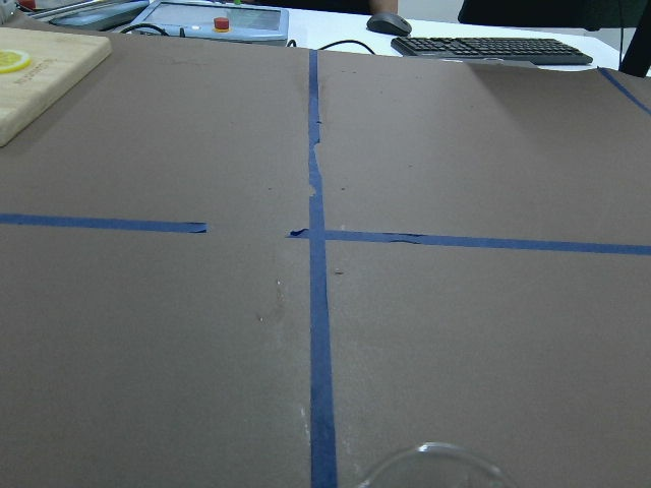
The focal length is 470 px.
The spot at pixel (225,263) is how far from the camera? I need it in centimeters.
27.9 cm.
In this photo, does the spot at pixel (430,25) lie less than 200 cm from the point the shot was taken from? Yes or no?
Yes.
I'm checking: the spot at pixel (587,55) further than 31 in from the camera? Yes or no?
Yes.
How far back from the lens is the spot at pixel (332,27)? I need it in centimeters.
109.8 cm.
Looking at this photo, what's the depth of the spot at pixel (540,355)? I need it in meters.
0.247 m.
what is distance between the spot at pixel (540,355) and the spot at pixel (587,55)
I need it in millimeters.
1068 mm.
